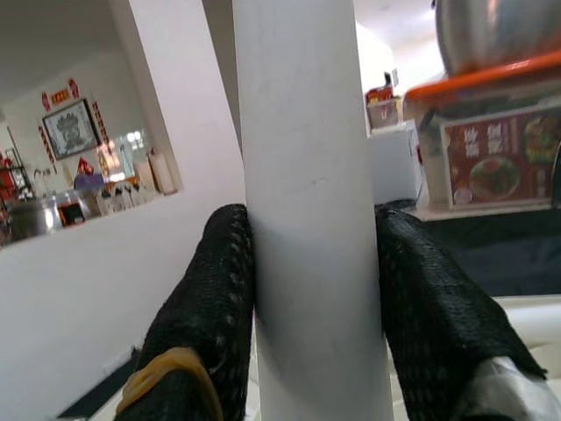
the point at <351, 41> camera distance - 82 mm
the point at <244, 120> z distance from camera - 88 mm
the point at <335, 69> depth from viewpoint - 78 mm
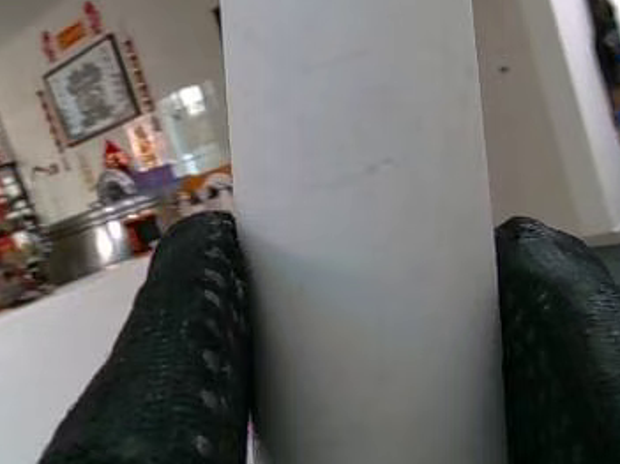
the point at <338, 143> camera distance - 77 mm
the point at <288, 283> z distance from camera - 81 mm
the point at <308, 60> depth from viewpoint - 77 mm
